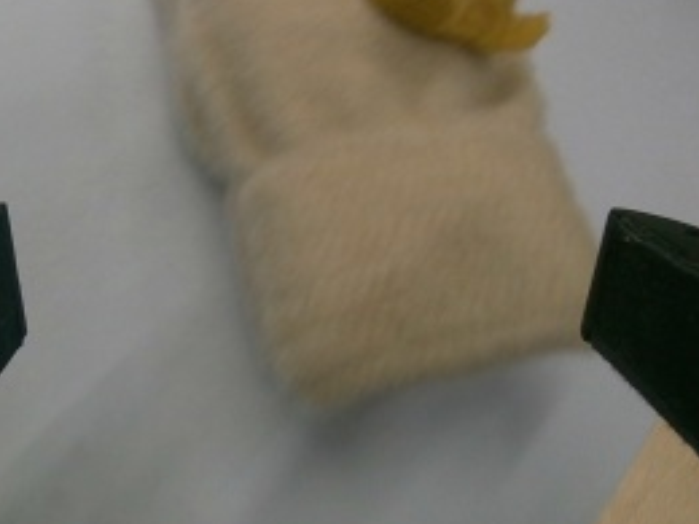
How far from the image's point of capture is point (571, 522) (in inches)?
5.95

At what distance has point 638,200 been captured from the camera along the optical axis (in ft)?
0.65

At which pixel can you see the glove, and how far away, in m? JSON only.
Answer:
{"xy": [396, 189], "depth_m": 0.141}

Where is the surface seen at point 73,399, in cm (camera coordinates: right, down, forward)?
(-6.5, 3.2, 13.0)

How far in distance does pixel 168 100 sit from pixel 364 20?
0.200ft

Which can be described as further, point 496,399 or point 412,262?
point 496,399

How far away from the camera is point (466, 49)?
16.6cm

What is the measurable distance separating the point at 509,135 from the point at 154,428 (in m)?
0.12

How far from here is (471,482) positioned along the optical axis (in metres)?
0.15

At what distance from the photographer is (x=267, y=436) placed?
0.456 ft

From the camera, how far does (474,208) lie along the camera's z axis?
14.3 cm

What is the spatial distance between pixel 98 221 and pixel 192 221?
0.03 meters

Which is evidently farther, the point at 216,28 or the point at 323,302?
the point at 216,28

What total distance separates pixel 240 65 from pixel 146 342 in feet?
0.25

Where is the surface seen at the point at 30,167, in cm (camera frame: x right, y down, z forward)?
(-8.7, -2.6, 14.8)

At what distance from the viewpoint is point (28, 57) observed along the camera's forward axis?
0.525 feet

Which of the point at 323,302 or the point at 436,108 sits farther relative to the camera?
the point at 436,108

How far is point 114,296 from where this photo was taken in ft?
0.46
